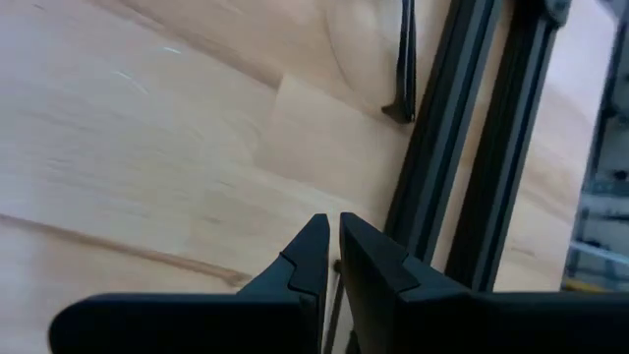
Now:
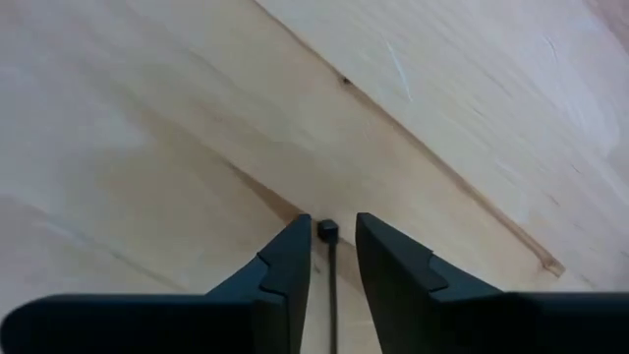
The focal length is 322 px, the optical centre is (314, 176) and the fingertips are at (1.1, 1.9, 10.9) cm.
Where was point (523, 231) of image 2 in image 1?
[185, 259]
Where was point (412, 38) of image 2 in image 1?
out of view
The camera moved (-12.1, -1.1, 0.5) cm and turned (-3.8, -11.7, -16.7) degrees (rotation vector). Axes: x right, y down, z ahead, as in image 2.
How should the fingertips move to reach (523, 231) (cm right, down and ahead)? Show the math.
Same point in image 1: (185, 259)
Lens distortion: small
With the camera's turn undone = (185, 259) rotated by (3.8, 11.7, 16.7) degrees = (243, 204)
Disparity in x = 243 − 523 = -280 px
Pixels from centre = 243 − 314 = -71 px
Depth = (focal length × move right − pixels from centre × move ahead) ÷ disparity = (322 × (-12.1) − (-71) × 0.5) ÷ (-280) = (-3896.2 − (-35.5)) ÷ (-280) = -3860.7 ÷ (-280) = 13.8 cm
Right of the camera = (x − centre x) × depth ÷ focal length = (523 − 314) × 13.8 ÷ 322 = 9.0 cm
Down from the camera = (y − centre y) × depth ÷ focal length = (231 − 176) × 13.8 ÷ 322 = 2.4 cm
Offset = (right, down, depth) − fingertips = (9.0, 2.4, 13.8) − (1.1, 1.9, 10.9) = (7.9, 0.5, 2.9) cm
Would the fingertips close on that exact spot? no
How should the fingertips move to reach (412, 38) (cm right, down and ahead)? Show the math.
Same point in image 1: out of view, so can't triangulate
Depth by eye ≈ 11.0 cm
Right of the camera = (x − centre x) × depth ÷ focal length = (412 − 314) × 11.0 ÷ 322 = 3.3 cm
Down from the camera = (y − centre y) × depth ÷ focal length = (38 − 176) × 11.0 ÷ 322 = -4.7 cm
Offset = (right, down, depth) − fingertips = (3.3, -4.7, 11.0) − (1.1, 1.9, 10.9) = (2.2, -6.6, 0.1) cm
Would the fingertips close on that exact spot? no
